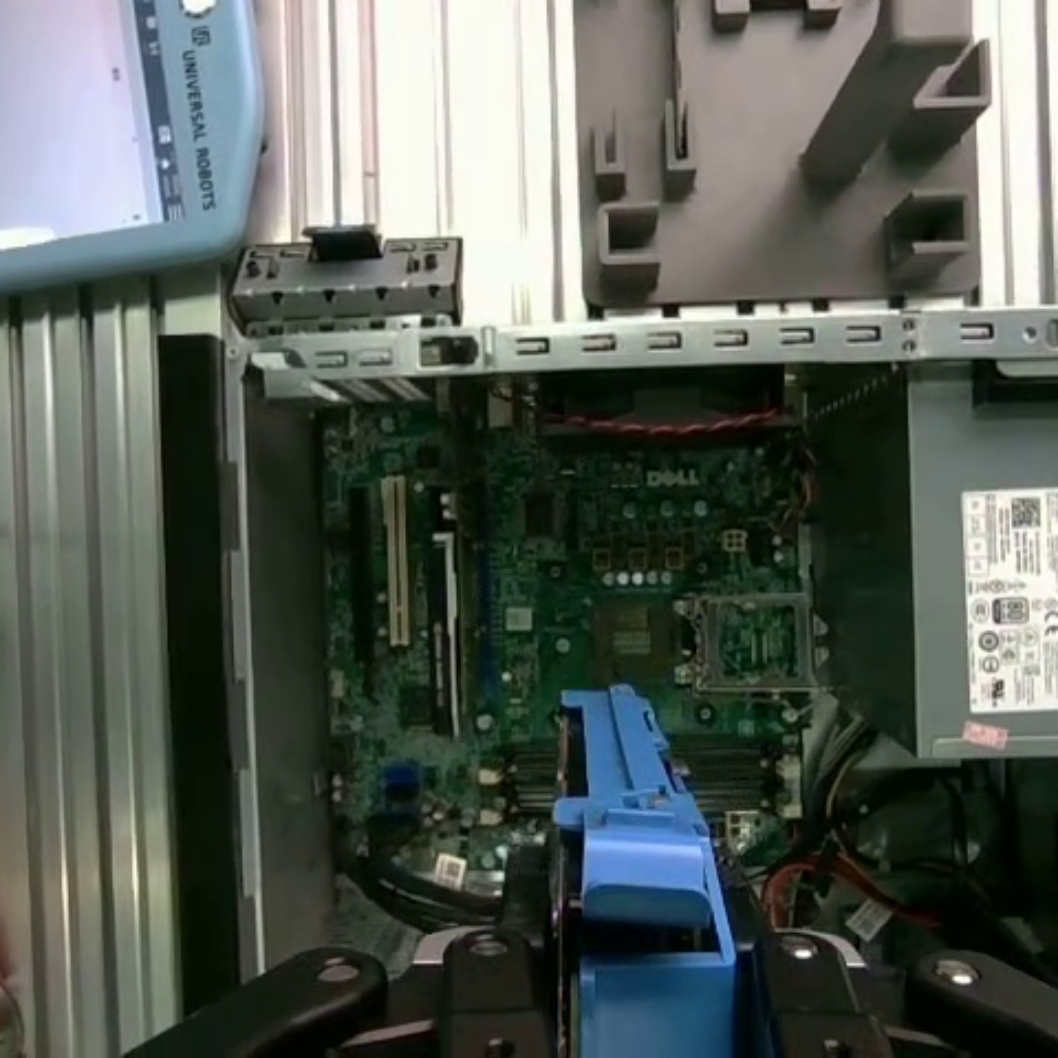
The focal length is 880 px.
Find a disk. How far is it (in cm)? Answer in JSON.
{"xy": [638, 827], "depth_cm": 13.8}
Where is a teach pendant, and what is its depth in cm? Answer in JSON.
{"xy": [69, 133], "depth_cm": 44.0}
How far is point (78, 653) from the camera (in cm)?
47.3
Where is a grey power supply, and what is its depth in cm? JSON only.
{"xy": [1026, 574], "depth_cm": 30.2}
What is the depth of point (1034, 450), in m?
0.302
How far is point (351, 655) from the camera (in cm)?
45.0
